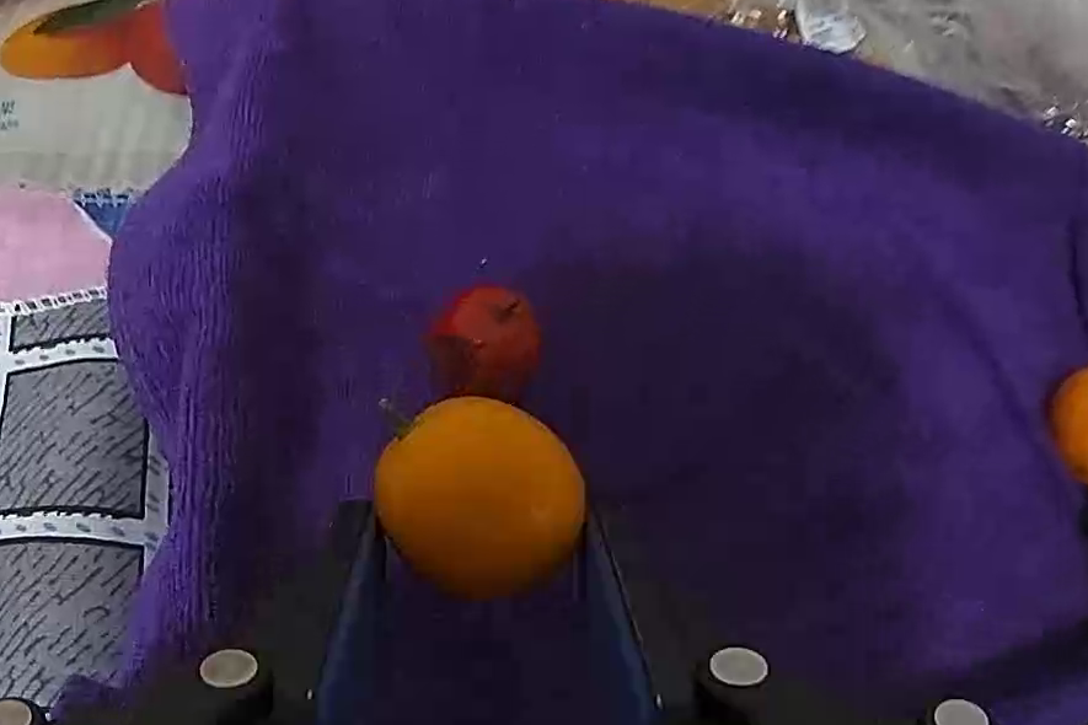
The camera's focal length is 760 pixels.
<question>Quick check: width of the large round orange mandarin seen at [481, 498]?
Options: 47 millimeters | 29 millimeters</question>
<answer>29 millimeters</answer>
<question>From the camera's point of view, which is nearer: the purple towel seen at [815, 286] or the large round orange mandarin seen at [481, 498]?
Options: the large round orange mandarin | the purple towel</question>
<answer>the large round orange mandarin</answer>
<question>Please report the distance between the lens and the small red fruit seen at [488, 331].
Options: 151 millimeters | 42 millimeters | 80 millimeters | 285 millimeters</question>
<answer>151 millimeters</answer>
